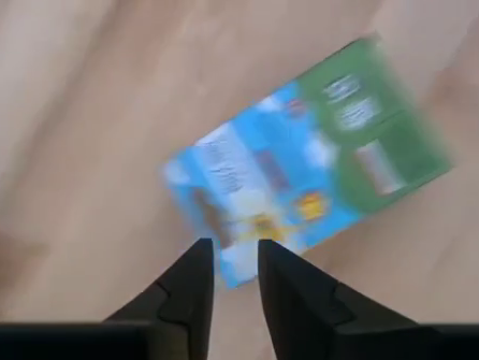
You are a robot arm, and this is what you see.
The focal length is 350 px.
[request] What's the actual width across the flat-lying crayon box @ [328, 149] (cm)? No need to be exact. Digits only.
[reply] 7
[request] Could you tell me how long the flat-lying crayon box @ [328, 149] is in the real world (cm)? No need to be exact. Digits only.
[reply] 11
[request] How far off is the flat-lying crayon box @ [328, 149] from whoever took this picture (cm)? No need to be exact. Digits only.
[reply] 15
